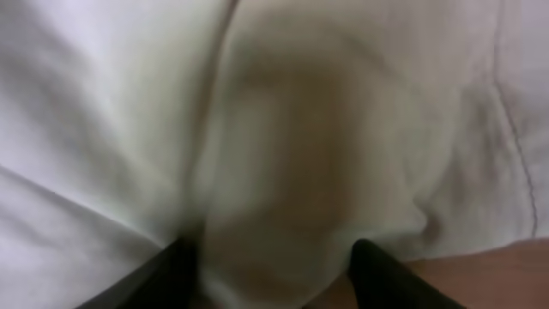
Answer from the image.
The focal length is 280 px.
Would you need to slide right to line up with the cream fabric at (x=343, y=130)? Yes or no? yes
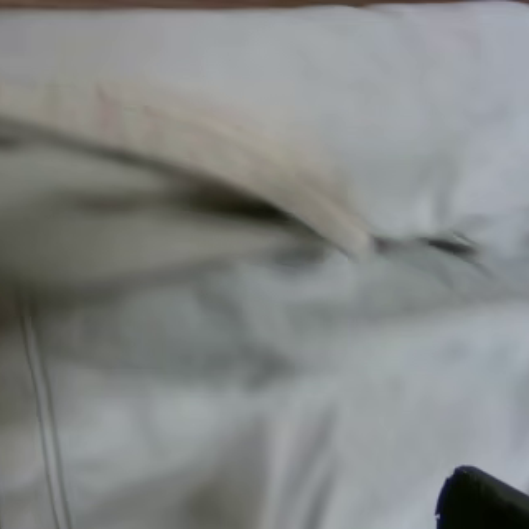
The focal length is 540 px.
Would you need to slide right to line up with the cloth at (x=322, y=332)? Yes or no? yes
